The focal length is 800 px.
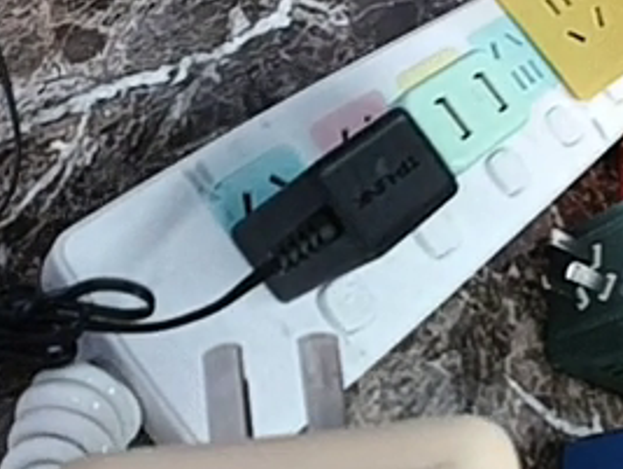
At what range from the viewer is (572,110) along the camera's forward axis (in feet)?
0.940

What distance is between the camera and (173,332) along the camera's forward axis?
196mm

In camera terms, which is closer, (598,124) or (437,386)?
(437,386)

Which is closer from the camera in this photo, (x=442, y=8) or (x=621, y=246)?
(x=621, y=246)

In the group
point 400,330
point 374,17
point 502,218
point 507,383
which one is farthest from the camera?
point 374,17

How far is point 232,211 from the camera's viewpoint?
21.1cm

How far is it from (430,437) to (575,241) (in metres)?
0.213

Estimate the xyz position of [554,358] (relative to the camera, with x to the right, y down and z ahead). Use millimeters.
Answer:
(89, 45, 283)

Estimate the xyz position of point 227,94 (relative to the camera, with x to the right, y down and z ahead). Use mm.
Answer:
(-28, -48, 269)

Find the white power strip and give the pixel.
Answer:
(103,271)

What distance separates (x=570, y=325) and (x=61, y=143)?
0.601 ft

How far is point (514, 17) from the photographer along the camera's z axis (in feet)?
0.938

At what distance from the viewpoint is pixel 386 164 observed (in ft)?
0.622

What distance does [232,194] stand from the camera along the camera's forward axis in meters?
0.213

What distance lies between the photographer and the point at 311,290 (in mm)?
203

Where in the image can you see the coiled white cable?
[52,449]

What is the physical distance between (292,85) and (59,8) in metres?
0.086

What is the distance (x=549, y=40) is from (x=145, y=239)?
0.555 ft

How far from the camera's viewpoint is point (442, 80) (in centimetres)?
25.8
